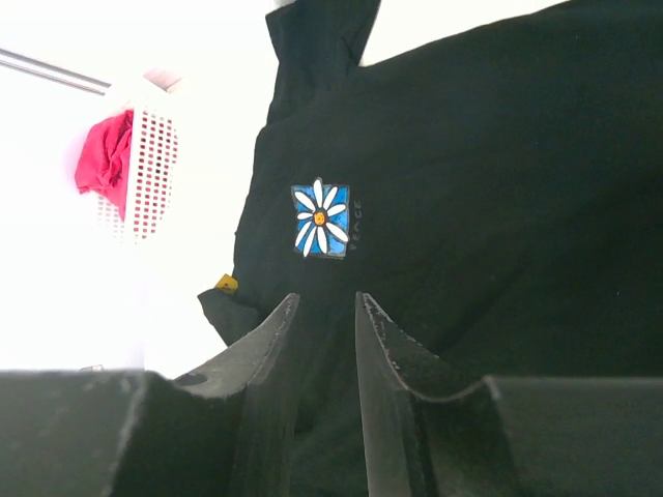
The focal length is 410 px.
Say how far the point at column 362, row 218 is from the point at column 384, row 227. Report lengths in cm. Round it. 3 cm
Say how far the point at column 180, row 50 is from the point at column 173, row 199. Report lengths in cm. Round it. 25 cm
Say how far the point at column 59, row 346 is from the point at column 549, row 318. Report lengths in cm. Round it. 83 cm
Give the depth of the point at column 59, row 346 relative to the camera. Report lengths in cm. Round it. 75 cm
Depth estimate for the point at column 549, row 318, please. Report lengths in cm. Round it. 26 cm
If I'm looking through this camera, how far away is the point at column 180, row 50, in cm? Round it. 64 cm
